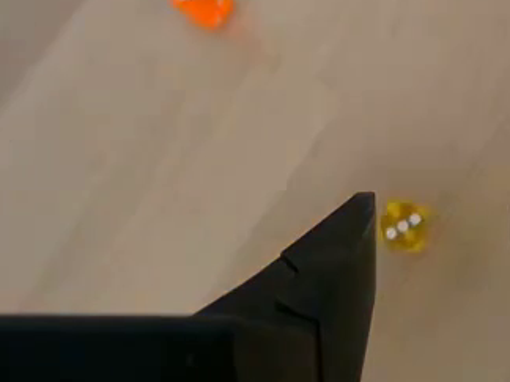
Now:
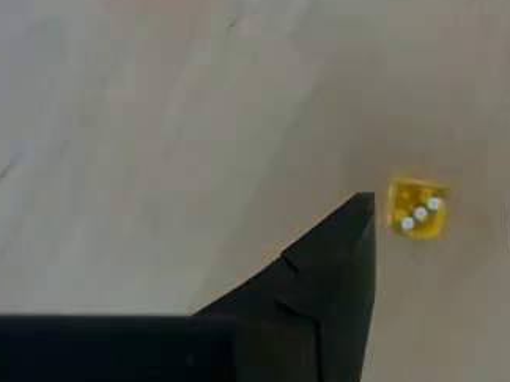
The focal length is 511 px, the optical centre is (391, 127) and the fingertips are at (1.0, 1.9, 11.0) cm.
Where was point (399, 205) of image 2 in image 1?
[385, 221]
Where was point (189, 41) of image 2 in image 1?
[238, 78]
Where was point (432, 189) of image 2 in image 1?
[420, 211]
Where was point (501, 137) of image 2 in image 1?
[483, 171]
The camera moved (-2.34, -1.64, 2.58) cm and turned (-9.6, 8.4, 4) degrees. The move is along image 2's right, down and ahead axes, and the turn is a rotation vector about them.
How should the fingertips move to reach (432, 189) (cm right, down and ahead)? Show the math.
Match in image 1: (420, 211)
Lens distortion: small
With the camera's turn undone = (420, 211) rotated by (9.6, -8.4, -4) degrees = (348, 125)
Shift in x = 348 − 432 = -84 px
Pixels from centre = 348 − 391 = -43 px
Depth = (focal length × move right − pixels from centre × move ahead) ÷ shift = (511 × (-2.34) − (-43) × 2.58) ÷ (-84) = (-1195.74 − (-110.94)) ÷ (-84) = -1084.8 ÷ (-84) = 12.9 cm
Right of the camera = (x − centre x) × depth ÷ focal length = (432 − 391) × 12.9 ÷ 511 = 1.0 cm
Down from the camera = (y − centre y) × depth ÷ focal length = (189 − 127) × 12.9 ÷ 511 = 1.6 cm
From the fingertips = (right, down, depth) − fingertips = (1.0, 1.6, 12.9) − (1.0, 1.9, 11.0) = (0.0, -0.3, 1.9) cm
Would closing now pinch that exact spot? no
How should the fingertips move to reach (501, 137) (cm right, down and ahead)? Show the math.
Match in image 1: (483, 171)
Lens distortion: small
With the camera's turn undone = (483, 171) rotated by (9.6, -8.4, -4) degrees = (407, 81)
Shift in x = 407 − 501 = -94 px
Pixels from centre = 407 − 391 = 16 px
Depth = (focal length × move right − pixels from centre × move ahead) ÷ shift = (511 × (-2.34) − 16 × 2.58) ÷ (-94) = (-1195.74 − 41.28) ÷ (-94) = -1237.02 ÷ (-94) = 13.2 cm
Right of the camera = (x − centre x) × depth ÷ focal length = (501 − 391) × 13.2 ÷ 511 = 2.8 cm
Down from the camera = (y − centre y) × depth ÷ focal length = (137 − 127) × 13.2 ÷ 511 = 0.3 cm
From the fingertips = (right, down, depth) − fingertips = (2.8, 0.3, 13.2) − (1.0, 1.9, 11.0) = (1.8, -1.6, 2.2) cm
Would closing now pinch that exact spot? no
